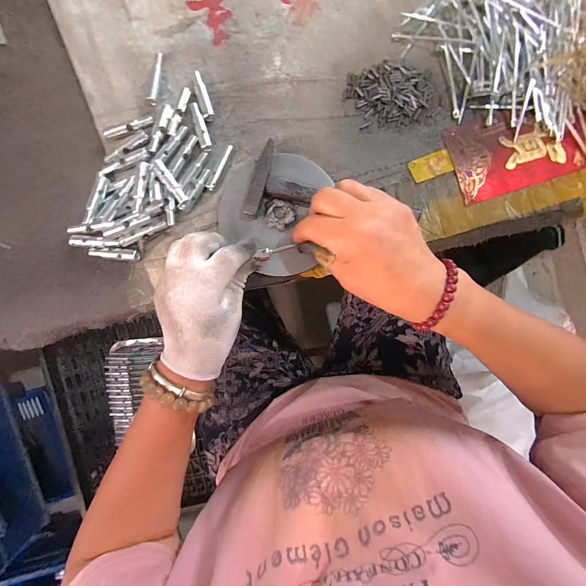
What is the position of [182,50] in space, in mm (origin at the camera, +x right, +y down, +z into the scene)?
(-120, -264, 308)

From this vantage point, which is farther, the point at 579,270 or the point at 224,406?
the point at 579,270

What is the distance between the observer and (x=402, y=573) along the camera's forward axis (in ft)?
0.632

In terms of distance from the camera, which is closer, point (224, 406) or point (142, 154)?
point (142, 154)

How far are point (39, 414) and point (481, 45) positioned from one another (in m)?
1.208

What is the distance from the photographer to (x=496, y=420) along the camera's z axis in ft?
2.340

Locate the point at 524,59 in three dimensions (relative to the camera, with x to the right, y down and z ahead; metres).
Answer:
(0.238, -0.240, 0.292)

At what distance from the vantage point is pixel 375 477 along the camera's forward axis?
25.3 centimetres

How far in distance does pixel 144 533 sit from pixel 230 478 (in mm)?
93

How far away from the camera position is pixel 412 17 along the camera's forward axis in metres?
0.310

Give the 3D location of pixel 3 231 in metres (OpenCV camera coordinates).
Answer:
(-0.320, -0.068, 0.314)

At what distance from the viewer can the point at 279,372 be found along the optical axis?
0.481 meters

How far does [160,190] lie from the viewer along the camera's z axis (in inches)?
11.57

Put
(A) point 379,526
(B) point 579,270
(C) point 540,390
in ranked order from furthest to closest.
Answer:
(B) point 579,270 → (C) point 540,390 → (A) point 379,526

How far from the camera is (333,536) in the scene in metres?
0.232

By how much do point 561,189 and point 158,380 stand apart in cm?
46.7

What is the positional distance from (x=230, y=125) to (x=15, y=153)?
23.7 cm

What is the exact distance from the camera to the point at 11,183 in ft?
1.024

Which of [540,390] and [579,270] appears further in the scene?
[579,270]

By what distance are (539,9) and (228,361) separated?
572mm

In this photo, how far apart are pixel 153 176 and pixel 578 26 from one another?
45.3 centimetres

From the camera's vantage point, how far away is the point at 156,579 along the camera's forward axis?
23.9 cm

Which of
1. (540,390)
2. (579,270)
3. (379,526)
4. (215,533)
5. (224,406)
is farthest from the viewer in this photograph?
(579,270)
